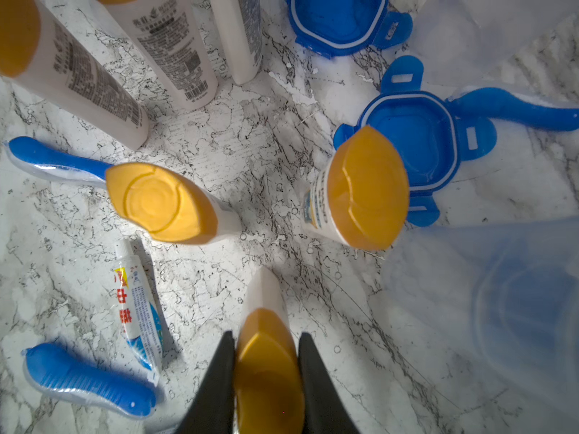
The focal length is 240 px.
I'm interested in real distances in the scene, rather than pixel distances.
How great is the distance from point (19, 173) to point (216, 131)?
0.177 meters

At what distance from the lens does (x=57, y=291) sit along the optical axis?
18.7 centimetres

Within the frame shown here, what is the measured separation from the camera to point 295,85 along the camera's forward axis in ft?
0.702

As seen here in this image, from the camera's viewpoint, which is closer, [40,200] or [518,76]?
[40,200]

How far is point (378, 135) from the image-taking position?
0.292 feet

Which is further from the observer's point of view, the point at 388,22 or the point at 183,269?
the point at 388,22

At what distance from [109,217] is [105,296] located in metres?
0.061

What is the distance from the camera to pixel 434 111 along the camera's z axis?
21.5cm

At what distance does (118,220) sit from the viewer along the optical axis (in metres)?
0.195

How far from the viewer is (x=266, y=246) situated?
8.01 inches

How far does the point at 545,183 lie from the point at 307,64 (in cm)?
22.6

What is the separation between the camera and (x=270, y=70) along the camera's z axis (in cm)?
21.3

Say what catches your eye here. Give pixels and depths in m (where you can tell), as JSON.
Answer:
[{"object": "table", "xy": [248, 157], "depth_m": 0.207}, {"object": "bottle", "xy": [263, 293]}]

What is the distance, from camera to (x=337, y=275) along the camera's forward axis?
20.7 cm

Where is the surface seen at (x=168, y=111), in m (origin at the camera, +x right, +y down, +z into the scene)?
(-0.107, -0.087, 0.204)

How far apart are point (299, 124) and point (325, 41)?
7.0 centimetres

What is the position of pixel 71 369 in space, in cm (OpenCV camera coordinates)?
(-16.7, 10.9, 17.3)
